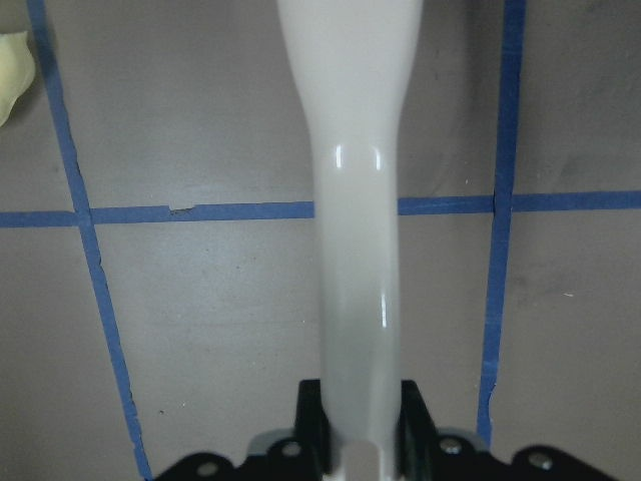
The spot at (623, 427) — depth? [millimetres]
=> approximately 296 mm
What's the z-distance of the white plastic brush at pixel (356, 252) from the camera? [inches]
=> approximately 5 in
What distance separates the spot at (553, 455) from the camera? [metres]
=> approximately 0.10 m
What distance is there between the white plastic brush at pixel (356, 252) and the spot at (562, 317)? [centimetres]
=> approximately 20 cm
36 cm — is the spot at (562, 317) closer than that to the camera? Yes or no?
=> yes
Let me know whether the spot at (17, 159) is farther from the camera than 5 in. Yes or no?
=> yes
